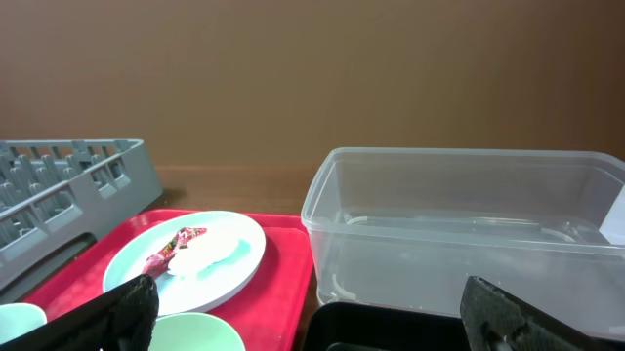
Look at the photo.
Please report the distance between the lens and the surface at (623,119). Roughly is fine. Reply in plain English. It's 514 millimetres away.
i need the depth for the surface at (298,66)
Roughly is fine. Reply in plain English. Its depth is about 566 millimetres.
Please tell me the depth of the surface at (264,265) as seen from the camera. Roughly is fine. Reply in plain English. I'd estimate 377 millimetres.
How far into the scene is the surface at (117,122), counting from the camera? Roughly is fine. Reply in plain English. It's roughly 678 millimetres from the lens.
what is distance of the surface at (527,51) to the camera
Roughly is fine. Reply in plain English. I'd say 496 millimetres.
